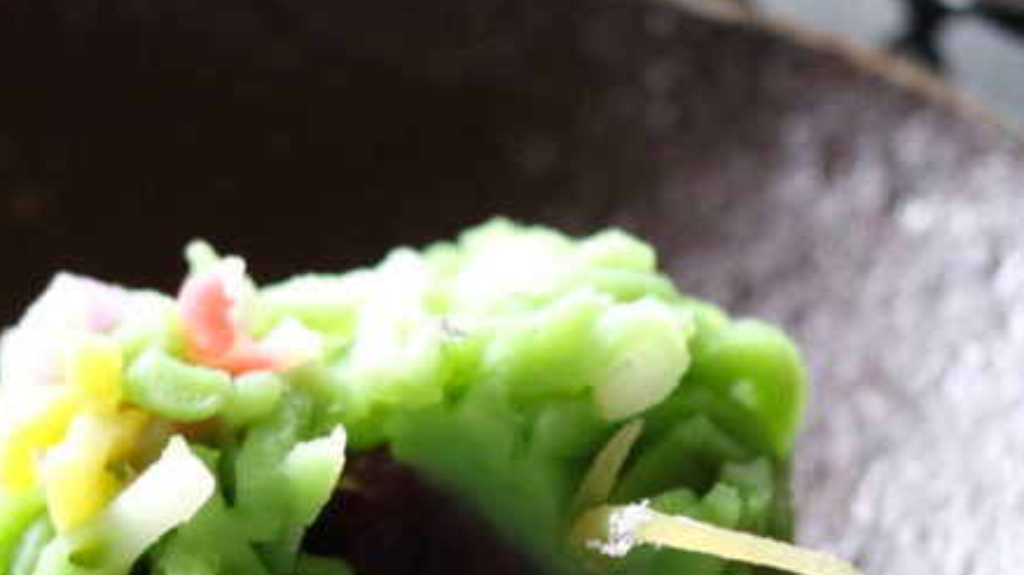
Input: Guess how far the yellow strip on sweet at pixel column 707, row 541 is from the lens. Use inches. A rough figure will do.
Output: around 6 inches
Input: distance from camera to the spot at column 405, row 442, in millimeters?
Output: around 164 millimeters
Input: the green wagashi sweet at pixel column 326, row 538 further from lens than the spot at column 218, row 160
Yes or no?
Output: no
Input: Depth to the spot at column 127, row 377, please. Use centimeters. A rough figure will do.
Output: around 16 centimeters
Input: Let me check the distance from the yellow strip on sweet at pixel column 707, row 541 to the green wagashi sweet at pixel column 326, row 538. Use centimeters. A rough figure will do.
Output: around 2 centimeters
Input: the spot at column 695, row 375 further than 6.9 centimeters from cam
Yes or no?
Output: yes
